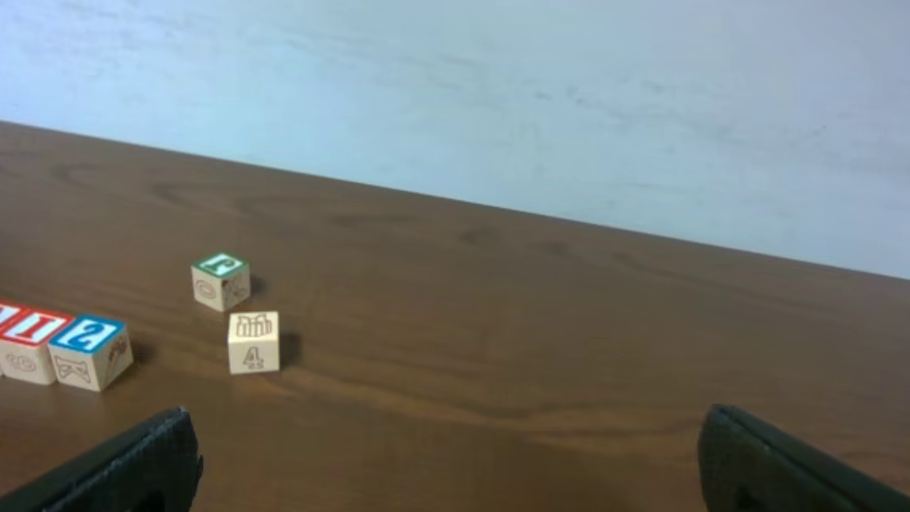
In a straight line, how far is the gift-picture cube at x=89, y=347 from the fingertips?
Something like 28.1 cm.
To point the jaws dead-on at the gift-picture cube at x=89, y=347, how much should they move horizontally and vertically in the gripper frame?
Go 20.1 cm to the left and 9.7 cm down.
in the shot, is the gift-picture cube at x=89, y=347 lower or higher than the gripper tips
The gift-picture cube at x=89, y=347 is higher in the shot.
